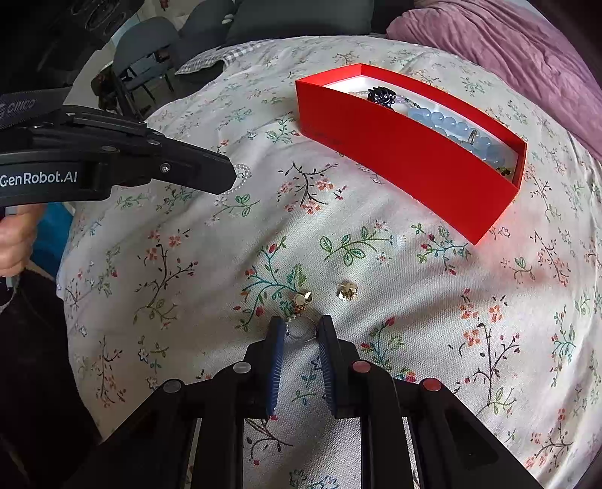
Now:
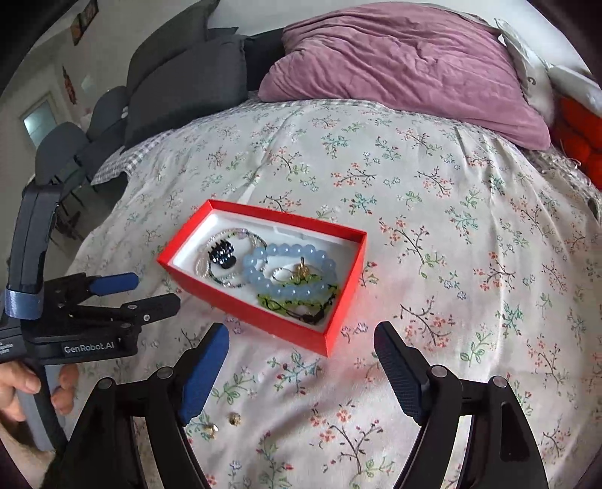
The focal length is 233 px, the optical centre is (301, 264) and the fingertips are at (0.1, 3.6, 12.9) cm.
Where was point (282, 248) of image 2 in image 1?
[448, 120]
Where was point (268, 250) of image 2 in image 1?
[434, 116]
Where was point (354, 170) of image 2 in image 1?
[490, 112]
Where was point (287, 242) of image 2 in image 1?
[453, 118]
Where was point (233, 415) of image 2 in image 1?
[346, 284]
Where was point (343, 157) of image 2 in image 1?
[480, 99]
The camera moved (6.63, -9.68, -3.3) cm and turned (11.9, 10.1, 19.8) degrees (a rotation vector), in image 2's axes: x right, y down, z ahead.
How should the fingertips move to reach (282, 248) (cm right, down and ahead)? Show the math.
In image 1: (448, 120)
Lens distortion: too large to triangulate
Depth ≈ 20.0 cm
Right of the camera = (x - centre x) × depth / focal length = (282 - 301) × 20.0 / 233 = -1.6 cm
Down from the camera = (y - centre y) × depth / focal length = (248 - 264) × 20.0 / 233 = -1.4 cm
From the fingertips = (right, down, depth) - fingertips = (-1.6, -1.4, 20.0) - (0.1, 3.6, 12.9) = (-1.7, -5.0, 7.1) cm
If I closed now, would that point be between the fingertips? no
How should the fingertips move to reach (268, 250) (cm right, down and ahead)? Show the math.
In image 1: (434, 116)
Lens distortion: too large to triangulate
Depth ≈ 20.2 cm
Right of the camera = (x - centre x) × depth / focal length = (268 - 301) × 20.2 / 233 = -2.9 cm
Down from the camera = (y - centre y) × depth / focal length = (250 - 264) × 20.2 / 233 = -1.2 cm
From the fingertips = (right, down, depth) - fingertips = (-2.9, -1.2, 20.2) - (0.1, 3.6, 12.9) = (-3.0, -4.8, 7.3) cm
If I closed now, would that point be between the fingertips? no
